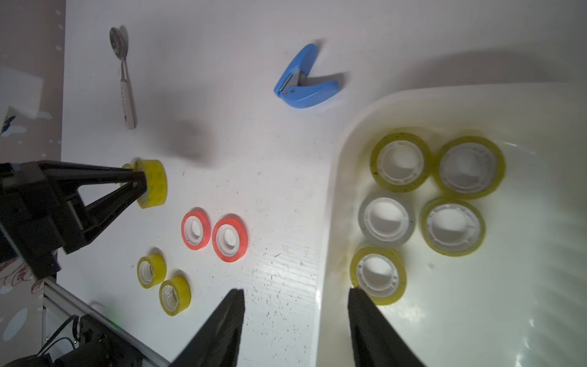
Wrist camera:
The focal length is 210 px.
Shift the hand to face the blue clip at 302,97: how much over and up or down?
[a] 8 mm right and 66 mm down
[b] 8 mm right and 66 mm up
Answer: [b]
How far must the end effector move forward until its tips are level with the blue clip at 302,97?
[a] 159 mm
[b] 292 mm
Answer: [a]
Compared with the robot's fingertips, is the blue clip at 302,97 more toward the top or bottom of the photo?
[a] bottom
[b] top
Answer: [b]
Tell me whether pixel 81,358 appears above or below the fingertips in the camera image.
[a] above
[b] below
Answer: [b]
